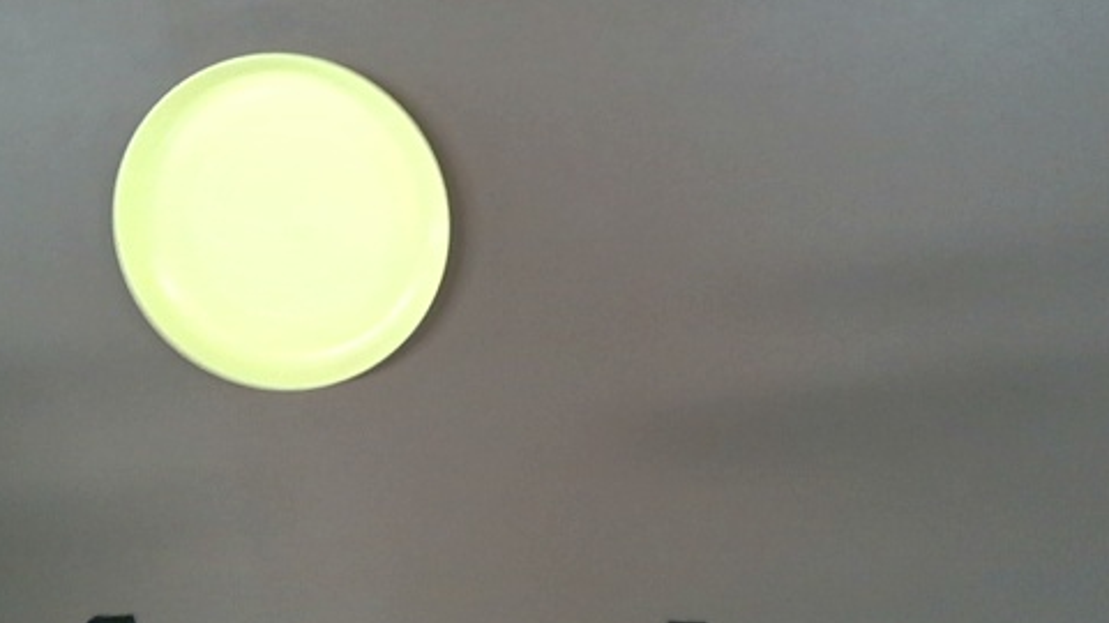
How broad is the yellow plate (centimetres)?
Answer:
about 18.5 centimeters
